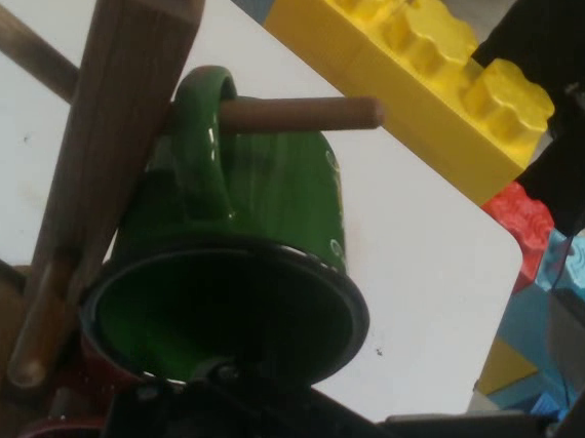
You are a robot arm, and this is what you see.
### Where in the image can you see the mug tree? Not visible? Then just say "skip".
(119, 120)

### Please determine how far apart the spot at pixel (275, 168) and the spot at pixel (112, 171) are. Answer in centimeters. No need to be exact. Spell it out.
five centimetres

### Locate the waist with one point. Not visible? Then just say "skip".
skip

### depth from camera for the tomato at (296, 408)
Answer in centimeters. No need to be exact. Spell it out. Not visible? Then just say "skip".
skip

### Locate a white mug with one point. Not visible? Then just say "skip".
skip

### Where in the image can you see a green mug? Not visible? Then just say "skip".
(244, 255)

